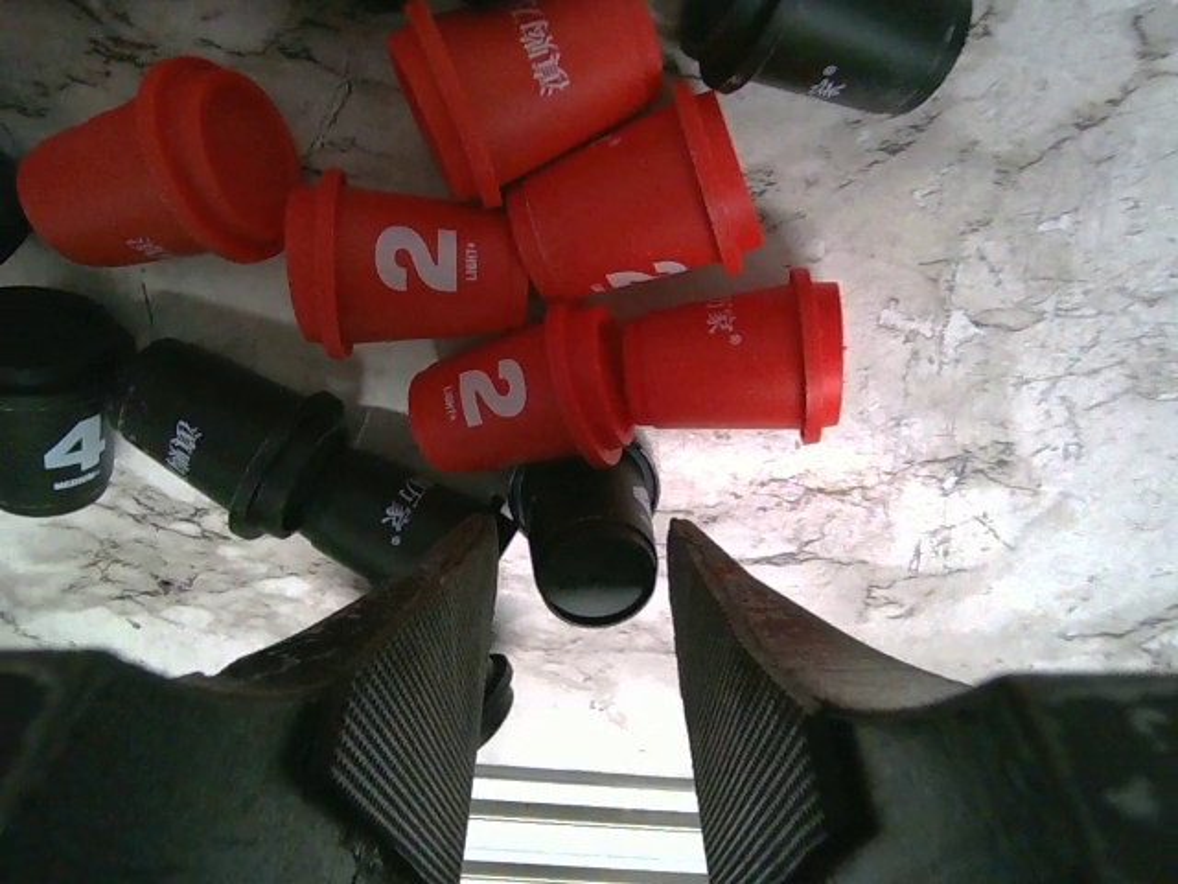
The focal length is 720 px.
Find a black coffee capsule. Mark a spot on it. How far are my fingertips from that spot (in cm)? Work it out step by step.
Where the fingertips would meet: pixel (558, 531), depth ≈ 15.0 cm
Black coffee capsule: pixel (63, 348), depth ≈ 14.3 cm
Forward = object depth - fingertip depth = 14.3 - 15.0 = -0.7 cm
Right of the fingertips ≈ -9.9 cm
Down from the fingertips ≈ -3.7 cm
Distance = √(forward² + right² + down²) = √((-0.7)² + (-9.9)² + (-3.7)²) = 10.6 cm
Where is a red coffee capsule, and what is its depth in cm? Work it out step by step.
Position in the image: (381, 266)
Edges: (287, 272), (509, 237)
Span in pixels = √((509 - 287)² + (272 - 237)²) = 225 px
Physical span ≈ 4.0 cm
Depth = focal length × physical span / span in pixels = 720 × 4.0 / 225 = 12.8 cm
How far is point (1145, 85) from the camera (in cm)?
14.8
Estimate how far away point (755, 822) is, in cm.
7.5
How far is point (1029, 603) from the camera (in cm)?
20.1
